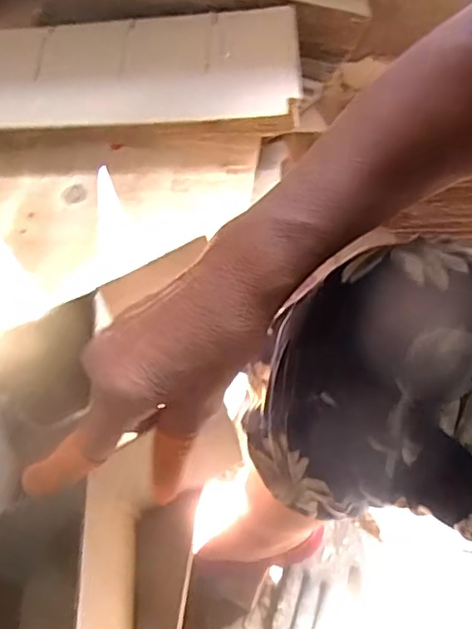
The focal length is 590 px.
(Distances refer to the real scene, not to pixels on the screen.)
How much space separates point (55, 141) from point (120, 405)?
433mm

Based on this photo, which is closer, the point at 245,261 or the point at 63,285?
the point at 245,261

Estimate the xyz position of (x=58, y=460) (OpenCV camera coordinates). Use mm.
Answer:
(-90, 74, 300)

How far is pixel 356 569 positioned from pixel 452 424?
0.47 meters

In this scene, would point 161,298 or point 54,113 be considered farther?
point 54,113

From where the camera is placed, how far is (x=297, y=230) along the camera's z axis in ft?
0.90

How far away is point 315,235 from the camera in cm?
27.6

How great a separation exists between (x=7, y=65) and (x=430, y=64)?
0.51 meters

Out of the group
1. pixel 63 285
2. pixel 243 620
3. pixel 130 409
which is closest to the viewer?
pixel 130 409

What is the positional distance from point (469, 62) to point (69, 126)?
43.7 centimetres

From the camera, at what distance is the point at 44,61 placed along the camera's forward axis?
62.8 centimetres

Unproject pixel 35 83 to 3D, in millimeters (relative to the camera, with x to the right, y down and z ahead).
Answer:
(-210, -242, 621)

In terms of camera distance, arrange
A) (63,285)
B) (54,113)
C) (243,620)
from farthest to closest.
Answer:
(243,620)
(54,113)
(63,285)

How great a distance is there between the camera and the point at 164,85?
608 mm

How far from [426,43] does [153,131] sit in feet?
1.23

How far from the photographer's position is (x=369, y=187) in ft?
0.91

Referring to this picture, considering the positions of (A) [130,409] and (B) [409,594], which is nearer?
(A) [130,409]

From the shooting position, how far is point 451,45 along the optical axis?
0.897 feet

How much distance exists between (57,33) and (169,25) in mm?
121

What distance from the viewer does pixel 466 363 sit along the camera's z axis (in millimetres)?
273

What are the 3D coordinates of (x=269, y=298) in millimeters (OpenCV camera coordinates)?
(16, -8, 276)

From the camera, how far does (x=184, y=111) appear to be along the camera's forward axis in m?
0.59

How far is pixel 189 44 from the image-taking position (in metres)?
0.63
